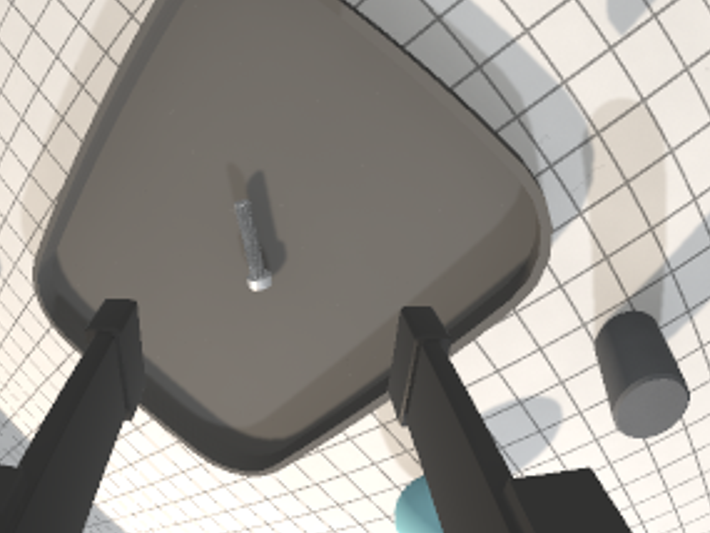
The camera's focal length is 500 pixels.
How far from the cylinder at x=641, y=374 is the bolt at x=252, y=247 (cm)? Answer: 14.2 cm
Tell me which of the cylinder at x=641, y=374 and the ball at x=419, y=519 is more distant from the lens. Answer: The ball
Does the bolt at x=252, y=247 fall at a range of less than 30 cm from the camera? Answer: Yep
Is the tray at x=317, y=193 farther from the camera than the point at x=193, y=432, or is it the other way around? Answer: The point at x=193, y=432
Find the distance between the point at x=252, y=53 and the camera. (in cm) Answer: 15.5 cm
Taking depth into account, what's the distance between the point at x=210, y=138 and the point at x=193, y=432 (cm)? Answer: 15.5 cm
